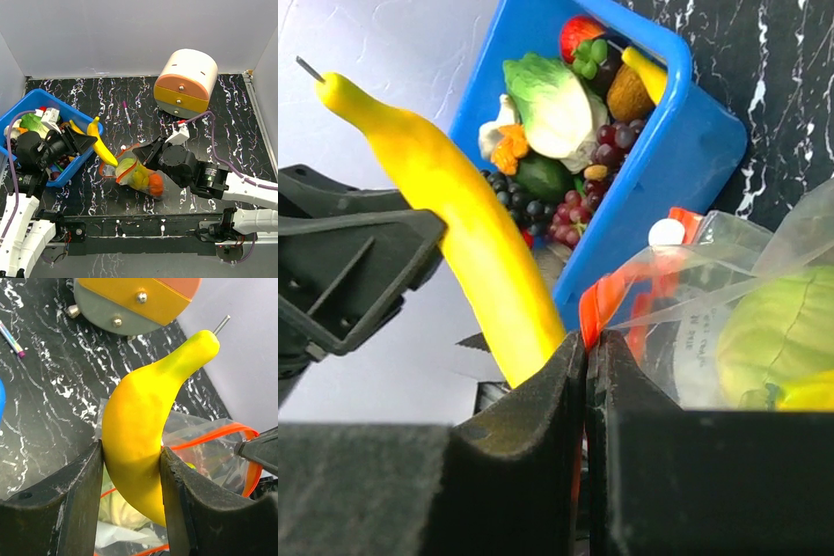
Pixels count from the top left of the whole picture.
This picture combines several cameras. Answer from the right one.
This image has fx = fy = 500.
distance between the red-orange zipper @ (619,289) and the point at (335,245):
0.163 m
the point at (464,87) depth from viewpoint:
0.725 m
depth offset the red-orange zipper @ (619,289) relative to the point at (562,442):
0.052 m
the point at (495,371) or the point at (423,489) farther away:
the point at (495,371)
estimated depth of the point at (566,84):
0.545 m
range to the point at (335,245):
0.251 m
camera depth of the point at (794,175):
0.377 m
